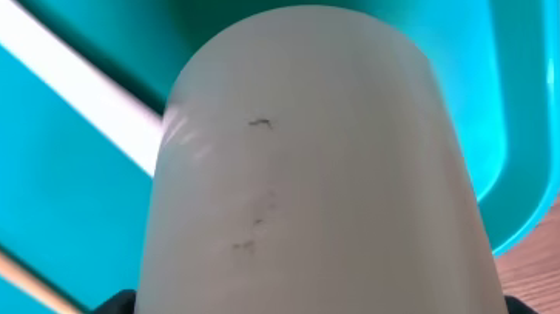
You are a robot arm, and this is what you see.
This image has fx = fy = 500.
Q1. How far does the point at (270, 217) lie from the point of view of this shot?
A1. 7.4cm

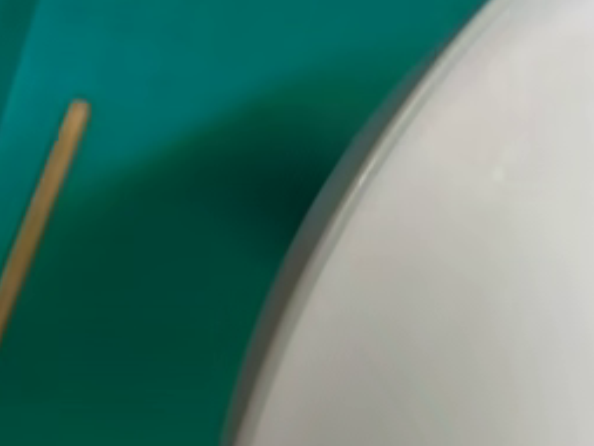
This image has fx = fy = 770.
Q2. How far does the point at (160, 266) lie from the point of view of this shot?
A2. 25.8cm

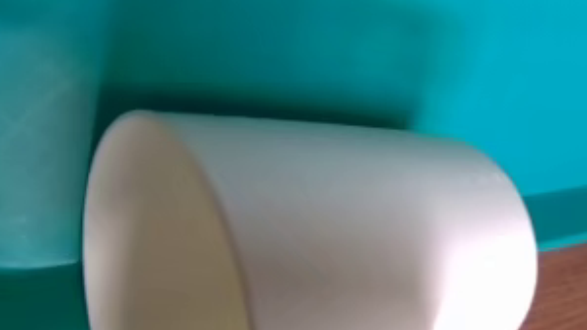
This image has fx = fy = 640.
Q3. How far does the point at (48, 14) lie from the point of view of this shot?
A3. 12.2cm

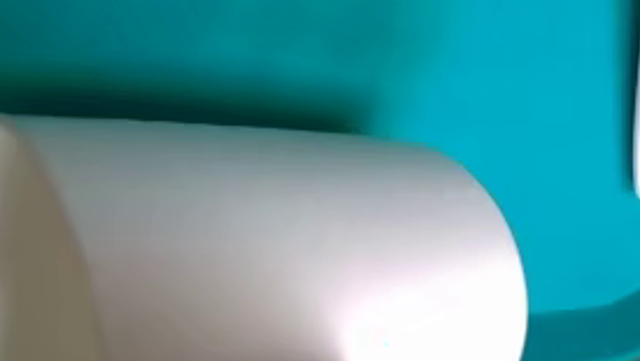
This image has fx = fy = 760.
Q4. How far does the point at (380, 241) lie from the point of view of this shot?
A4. 11.9cm

